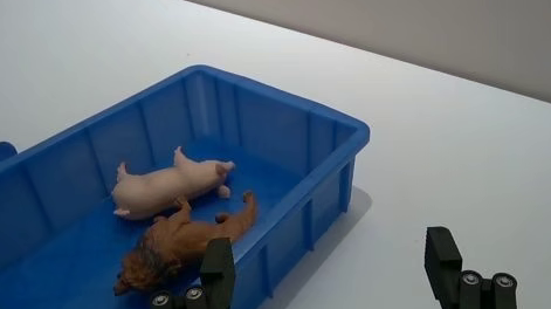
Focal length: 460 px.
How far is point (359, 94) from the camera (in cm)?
51.6
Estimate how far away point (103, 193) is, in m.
0.355
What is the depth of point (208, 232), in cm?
30.1
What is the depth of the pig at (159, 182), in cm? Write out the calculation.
True size ≈ 9.0 cm
Endpoints: (113, 195), (233, 164)
Size in pixels = √((233 - 113)² + (195 - 164)²) = 124 px
Distance = focal length × true size / size in pixels = 460 × 9.0 / 124 = 33.4 cm
